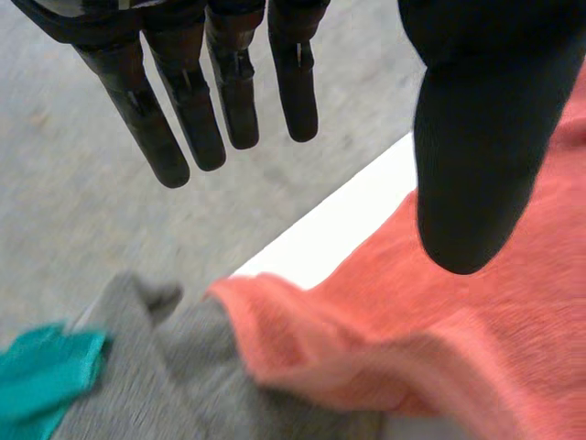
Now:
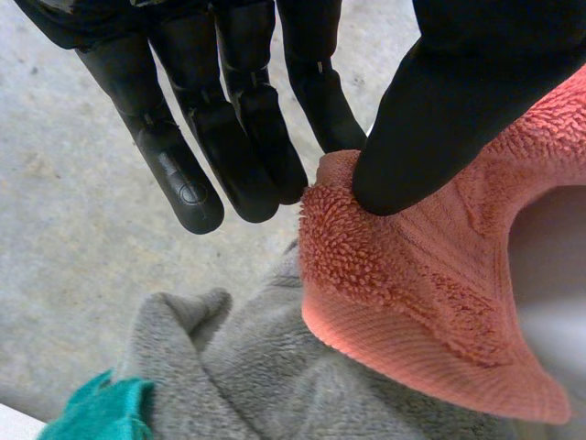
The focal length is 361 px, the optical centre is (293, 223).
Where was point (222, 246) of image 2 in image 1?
[184, 243]
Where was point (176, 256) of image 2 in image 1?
[139, 240]
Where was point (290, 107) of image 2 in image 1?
[283, 143]
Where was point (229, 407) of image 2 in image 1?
[165, 368]
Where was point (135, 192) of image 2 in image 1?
[121, 172]
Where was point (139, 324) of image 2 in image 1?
[108, 291]
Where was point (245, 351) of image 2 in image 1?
[187, 334]
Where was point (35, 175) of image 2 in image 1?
[35, 128]
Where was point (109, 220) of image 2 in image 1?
[89, 189]
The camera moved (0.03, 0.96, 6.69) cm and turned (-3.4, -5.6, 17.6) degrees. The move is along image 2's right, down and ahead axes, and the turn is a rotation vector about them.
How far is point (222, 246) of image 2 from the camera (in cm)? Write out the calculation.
Match in image 1: (184, 243)
Lens distortion: small
Without the rotation = (184, 243) rotated by (3.4, 5.6, -17.6) degrees = (229, 248)
Disparity in x = 229 − 222 = 7 px, too small to triangulate
Estimated depth ≈ 62.9 cm
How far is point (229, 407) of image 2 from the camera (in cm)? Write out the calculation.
Match in image 1: (165, 368)
Lens distortion: small
Without the rotation = (165, 368) rotated by (3.4, 5.6, -17.6) degrees = (249, 366)
Disparity in y = 366 − 407 = -41 px
Pixels from centre = 366 − 223 = 143 px
Depth = (focal length × move down − pixels from centre × move ahead) / disparity = (361 × 0.96 − 143 × 6.69) / (-41) = (346.56 − 956.67) / (-41) = -610.11 / (-41) = 14.9 cm
